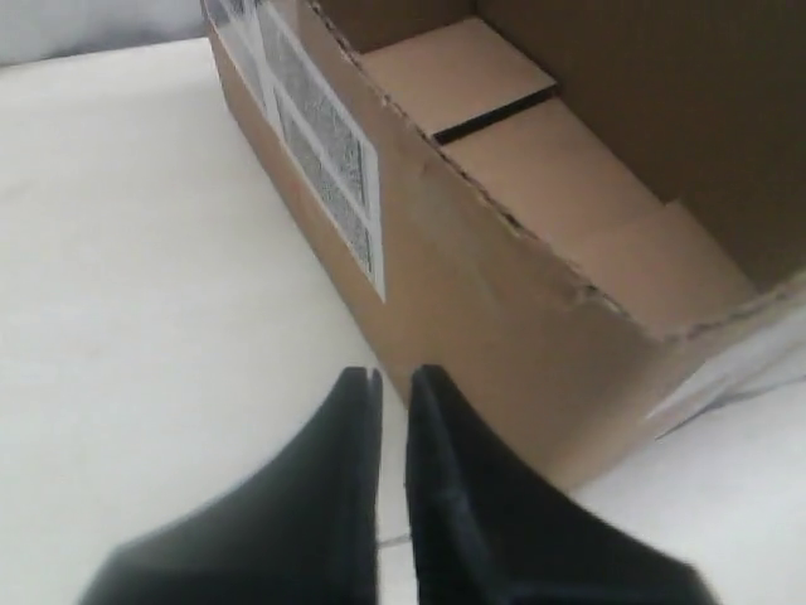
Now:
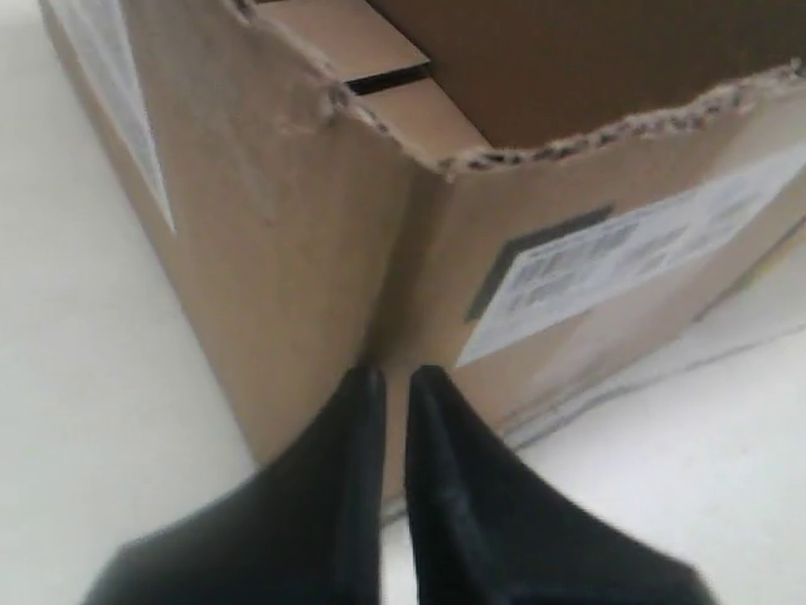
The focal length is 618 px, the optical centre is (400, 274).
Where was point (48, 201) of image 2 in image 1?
[233, 221]
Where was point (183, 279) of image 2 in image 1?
[348, 290]
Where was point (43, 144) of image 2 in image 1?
[225, 173]
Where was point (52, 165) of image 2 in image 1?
[233, 191]
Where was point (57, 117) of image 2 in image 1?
[234, 149]
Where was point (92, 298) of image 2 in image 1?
[273, 303]
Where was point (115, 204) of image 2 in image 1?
[285, 224]
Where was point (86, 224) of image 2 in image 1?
[264, 241]
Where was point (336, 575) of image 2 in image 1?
on the gripper
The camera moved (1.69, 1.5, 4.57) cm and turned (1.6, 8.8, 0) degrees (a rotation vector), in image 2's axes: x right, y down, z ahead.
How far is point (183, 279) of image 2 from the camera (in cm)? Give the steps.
Same point in image 1: (348, 290)
Lens distortion: small
Without the rotation = (348, 290) rotated by (-1.6, -8.8, 0) degrees = (250, 308)
Disparity in x = 250 - 183 = 67 px
Pixels from centre = 250 - 400 = -150 px
Depth = (focal length * move right - pixels from centre * move ahead) / disparity = (618 * 1.69 - (-150) * 4.57) / 67 = (1044.42 - (-685.5)) / 67 = 1729.92 / 67 = 25.8 cm
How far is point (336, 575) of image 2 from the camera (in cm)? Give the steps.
Same point in image 1: it moves with the camera, so can't triangulate
Estimated depth ≈ 5.2 cm
